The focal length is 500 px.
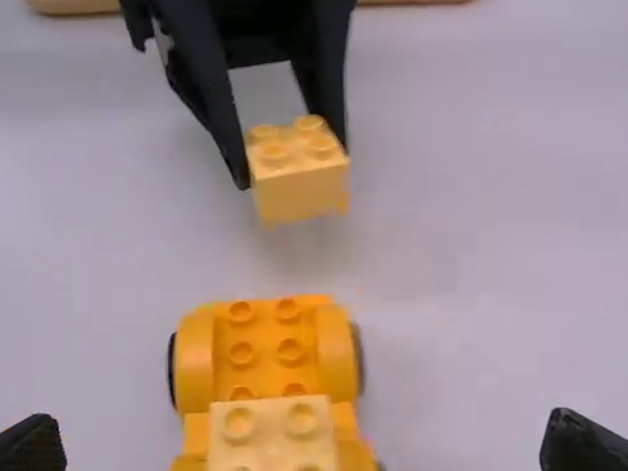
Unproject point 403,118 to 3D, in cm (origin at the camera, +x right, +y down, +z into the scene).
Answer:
(5.2, -6.9, 29.5)

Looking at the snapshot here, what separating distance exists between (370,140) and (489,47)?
151mm

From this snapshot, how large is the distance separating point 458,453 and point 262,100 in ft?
0.737

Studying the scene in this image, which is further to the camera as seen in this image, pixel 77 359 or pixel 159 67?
pixel 159 67

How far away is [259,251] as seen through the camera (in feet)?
0.712

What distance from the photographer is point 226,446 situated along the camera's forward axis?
0.387 ft

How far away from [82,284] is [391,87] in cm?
21.7

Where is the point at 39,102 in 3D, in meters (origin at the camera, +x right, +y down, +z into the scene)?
(-0.165, -0.080, 0.295)

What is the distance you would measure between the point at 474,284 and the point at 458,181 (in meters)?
0.068

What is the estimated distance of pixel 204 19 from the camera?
0.166m

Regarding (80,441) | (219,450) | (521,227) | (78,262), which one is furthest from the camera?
(521,227)

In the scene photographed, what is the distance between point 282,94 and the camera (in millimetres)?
309

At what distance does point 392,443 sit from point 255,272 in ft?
0.288

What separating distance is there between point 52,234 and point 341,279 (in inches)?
5.20

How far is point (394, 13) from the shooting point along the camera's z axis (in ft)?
1.306

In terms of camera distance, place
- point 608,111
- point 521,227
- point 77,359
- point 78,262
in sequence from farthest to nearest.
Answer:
point 608,111, point 521,227, point 78,262, point 77,359

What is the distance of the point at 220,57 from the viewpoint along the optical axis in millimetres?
168

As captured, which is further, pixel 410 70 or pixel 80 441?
pixel 410 70

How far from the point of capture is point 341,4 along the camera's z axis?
17.7 centimetres

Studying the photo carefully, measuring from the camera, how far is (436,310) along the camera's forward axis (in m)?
0.198

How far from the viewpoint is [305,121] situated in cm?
17.8

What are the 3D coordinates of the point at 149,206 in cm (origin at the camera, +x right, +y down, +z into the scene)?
(-7.8, -1.4, 23.5)
